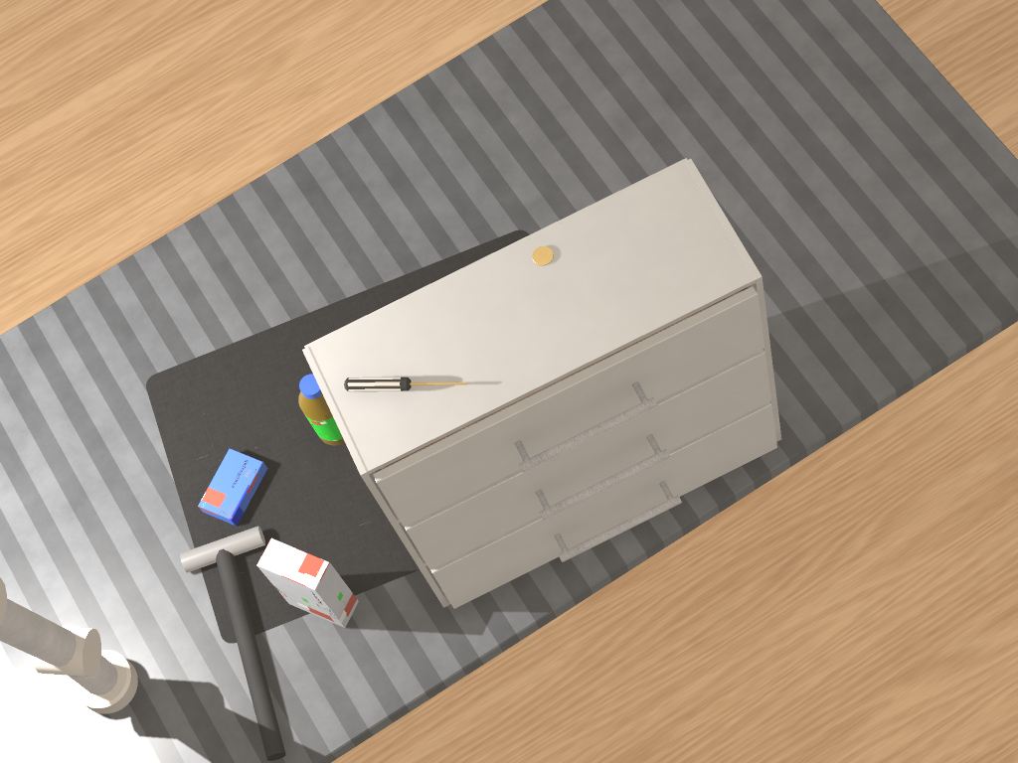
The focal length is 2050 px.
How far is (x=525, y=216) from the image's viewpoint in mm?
2858

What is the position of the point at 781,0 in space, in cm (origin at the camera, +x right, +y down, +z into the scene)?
(39.0, -54.6, 293.3)

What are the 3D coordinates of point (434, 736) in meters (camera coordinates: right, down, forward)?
(-0.119, 0.570, 3.287)

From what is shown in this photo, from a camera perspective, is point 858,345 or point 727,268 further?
point 858,345

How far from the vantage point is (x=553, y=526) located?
2540 millimetres

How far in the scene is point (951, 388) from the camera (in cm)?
338.4

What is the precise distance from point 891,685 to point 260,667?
1083 millimetres

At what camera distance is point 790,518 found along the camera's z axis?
3338 mm

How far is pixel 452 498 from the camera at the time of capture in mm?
2345

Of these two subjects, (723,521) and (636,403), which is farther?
(723,521)

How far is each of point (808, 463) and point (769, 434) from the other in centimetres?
79.6

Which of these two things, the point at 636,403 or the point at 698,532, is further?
the point at 698,532

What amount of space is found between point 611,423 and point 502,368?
140mm

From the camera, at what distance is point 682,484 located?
8.556ft

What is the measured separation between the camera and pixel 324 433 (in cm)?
272.5

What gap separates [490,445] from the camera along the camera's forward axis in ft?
7.46

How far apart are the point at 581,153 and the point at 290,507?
2.115 ft
